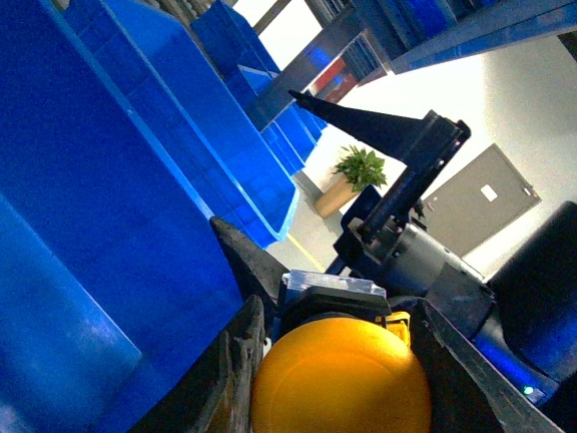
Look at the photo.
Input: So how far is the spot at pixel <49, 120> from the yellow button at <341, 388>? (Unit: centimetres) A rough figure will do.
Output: 36
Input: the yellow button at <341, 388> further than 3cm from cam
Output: yes
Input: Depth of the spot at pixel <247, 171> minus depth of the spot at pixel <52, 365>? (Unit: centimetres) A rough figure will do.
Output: 49
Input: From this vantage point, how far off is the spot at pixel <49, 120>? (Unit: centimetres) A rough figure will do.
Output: 35
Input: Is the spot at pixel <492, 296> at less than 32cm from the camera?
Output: yes
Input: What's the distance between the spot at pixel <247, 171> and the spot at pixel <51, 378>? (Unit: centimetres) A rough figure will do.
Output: 56
